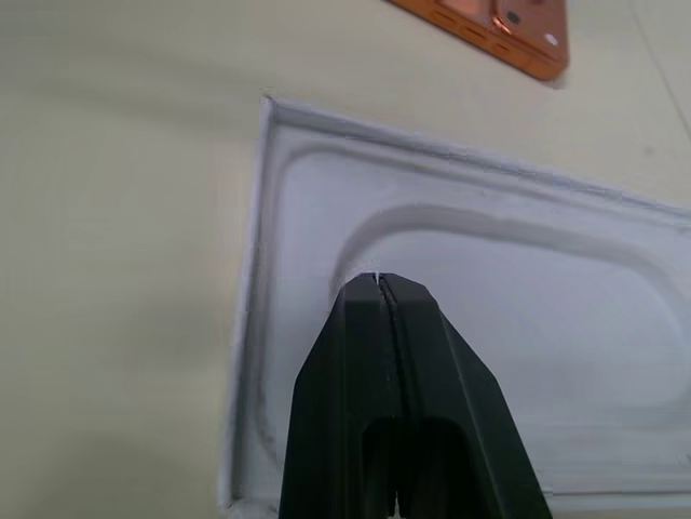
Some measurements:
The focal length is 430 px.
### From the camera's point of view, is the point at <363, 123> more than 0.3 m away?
no

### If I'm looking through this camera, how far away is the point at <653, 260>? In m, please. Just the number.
0.141

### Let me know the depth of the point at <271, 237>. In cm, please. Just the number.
10.3

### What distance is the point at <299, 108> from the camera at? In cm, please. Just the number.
11.8

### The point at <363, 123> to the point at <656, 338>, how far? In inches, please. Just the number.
4.5

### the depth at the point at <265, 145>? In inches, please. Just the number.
4.5

